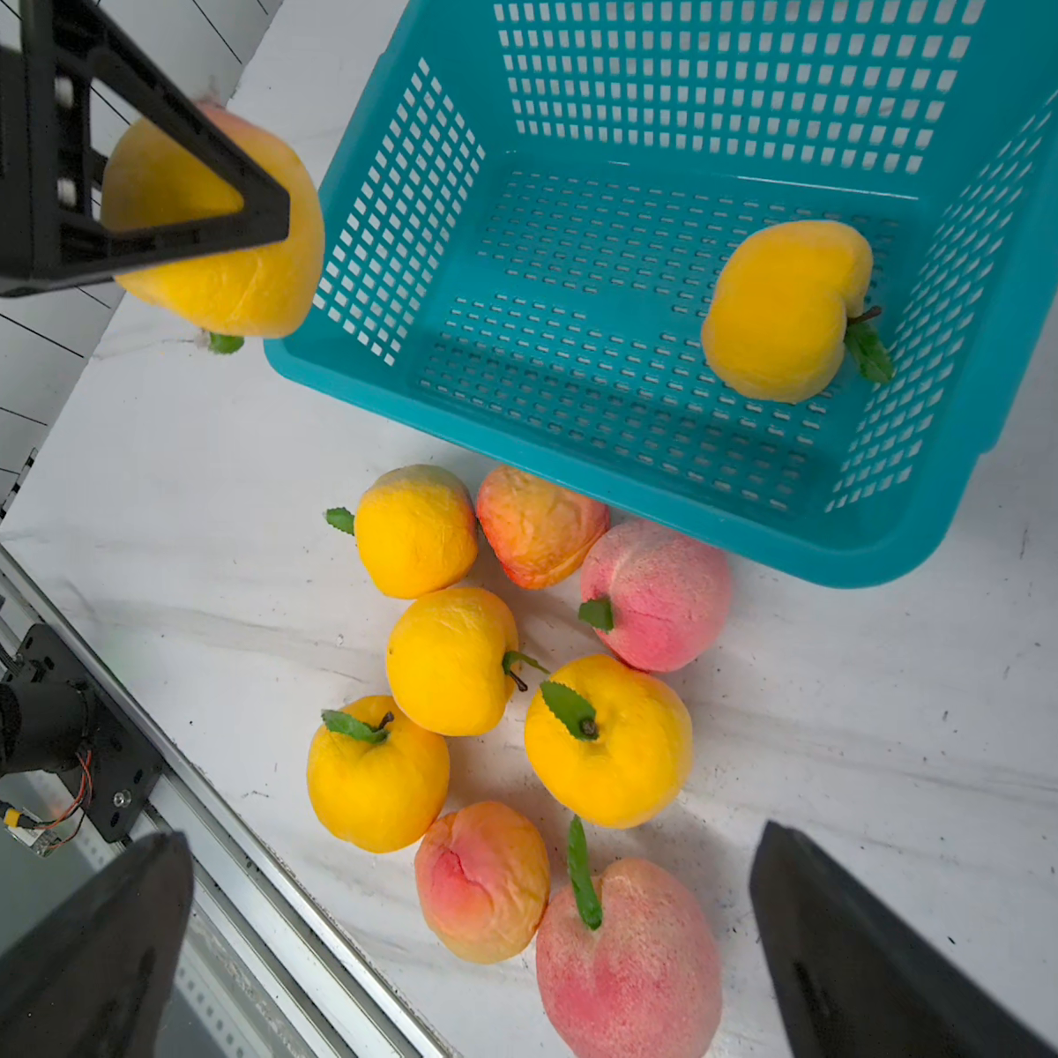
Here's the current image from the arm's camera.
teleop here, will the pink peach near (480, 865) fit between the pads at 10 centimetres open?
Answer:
yes
